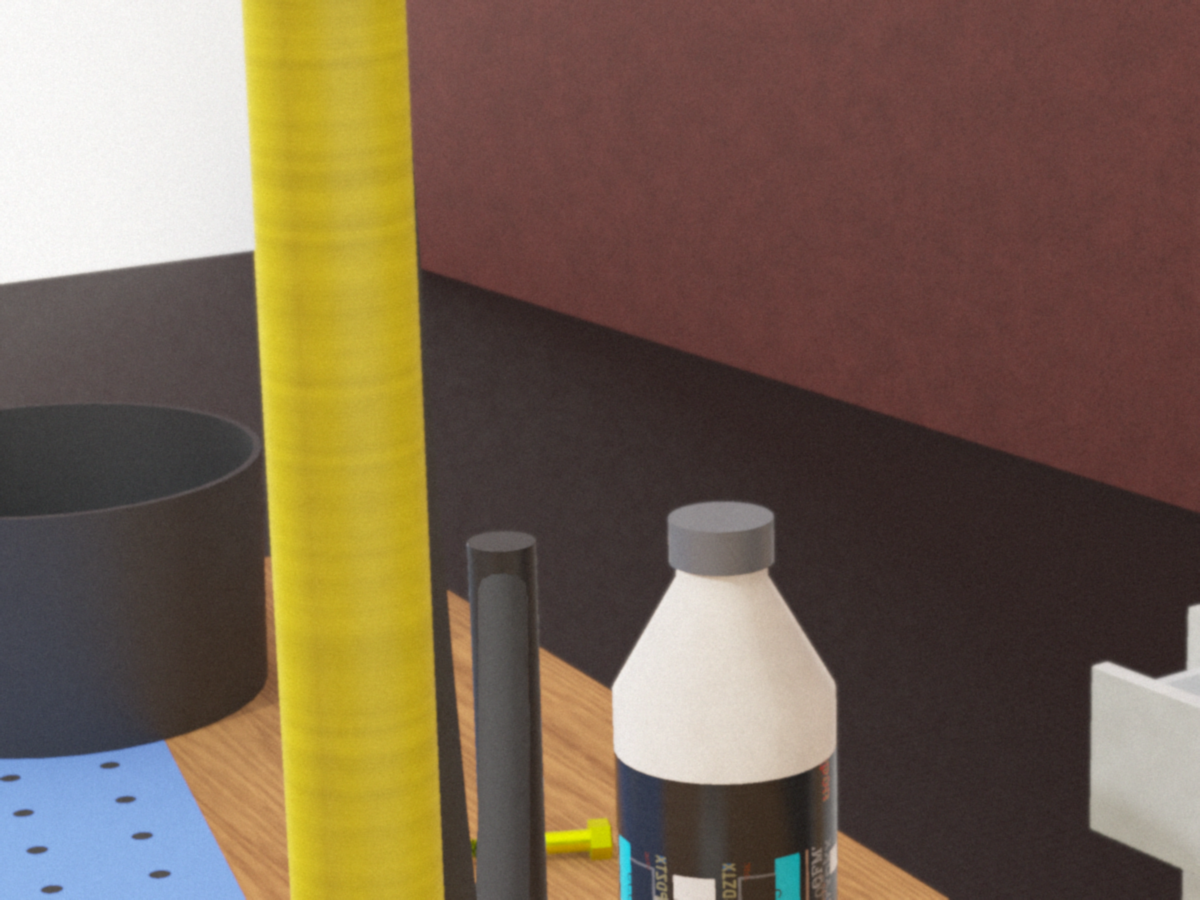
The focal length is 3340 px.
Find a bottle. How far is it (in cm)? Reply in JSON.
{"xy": [725, 730], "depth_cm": 93.4}
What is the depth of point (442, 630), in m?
0.33
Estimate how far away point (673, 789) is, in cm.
94.3
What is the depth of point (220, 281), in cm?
579.6
